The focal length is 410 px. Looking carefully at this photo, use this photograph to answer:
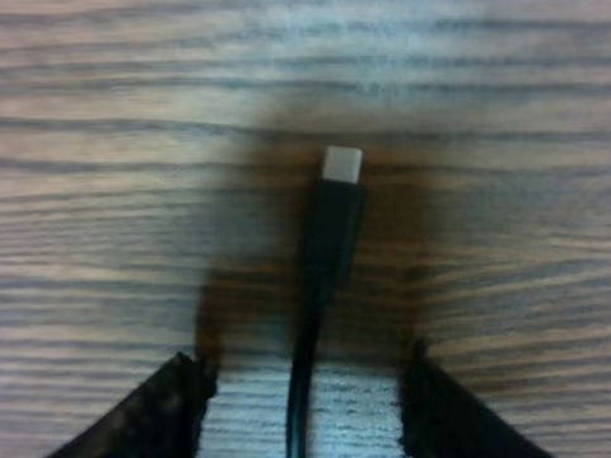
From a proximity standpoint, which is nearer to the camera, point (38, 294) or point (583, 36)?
point (583, 36)

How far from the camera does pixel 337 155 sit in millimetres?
91

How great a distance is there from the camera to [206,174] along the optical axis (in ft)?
0.31

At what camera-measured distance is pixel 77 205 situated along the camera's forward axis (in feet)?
0.33

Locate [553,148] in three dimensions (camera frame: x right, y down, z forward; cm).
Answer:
(5.3, -1.7, 8.7)

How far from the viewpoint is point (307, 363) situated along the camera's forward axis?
3.94 inches

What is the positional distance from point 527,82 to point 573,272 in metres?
0.04

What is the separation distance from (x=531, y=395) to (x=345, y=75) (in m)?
0.09

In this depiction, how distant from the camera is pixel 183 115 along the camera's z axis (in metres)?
0.09

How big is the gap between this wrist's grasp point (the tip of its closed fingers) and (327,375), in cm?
1.0

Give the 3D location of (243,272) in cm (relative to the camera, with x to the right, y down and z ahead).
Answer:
(-1.5, 1.0, 9.9)

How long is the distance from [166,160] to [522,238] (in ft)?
0.27

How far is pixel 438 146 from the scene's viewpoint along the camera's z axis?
0.09 meters

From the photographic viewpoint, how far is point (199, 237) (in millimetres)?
98

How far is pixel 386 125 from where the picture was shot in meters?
0.09

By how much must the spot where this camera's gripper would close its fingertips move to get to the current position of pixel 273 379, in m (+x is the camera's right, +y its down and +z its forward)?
(-0.009, 0.004, 0.010)

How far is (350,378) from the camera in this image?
103 mm

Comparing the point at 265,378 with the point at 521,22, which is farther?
the point at 265,378

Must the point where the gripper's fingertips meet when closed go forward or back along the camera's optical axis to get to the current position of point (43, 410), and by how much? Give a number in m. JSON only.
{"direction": "forward", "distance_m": 0.018}

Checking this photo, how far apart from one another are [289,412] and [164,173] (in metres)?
0.07

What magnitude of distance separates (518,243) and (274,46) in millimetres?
69

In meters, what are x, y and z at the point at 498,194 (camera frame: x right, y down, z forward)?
(0.043, -0.008, 0.090)

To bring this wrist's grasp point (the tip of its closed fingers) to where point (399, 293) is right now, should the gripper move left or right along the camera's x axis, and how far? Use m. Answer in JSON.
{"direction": "right", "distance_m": 0.021}

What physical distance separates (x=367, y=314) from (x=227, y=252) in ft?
0.12
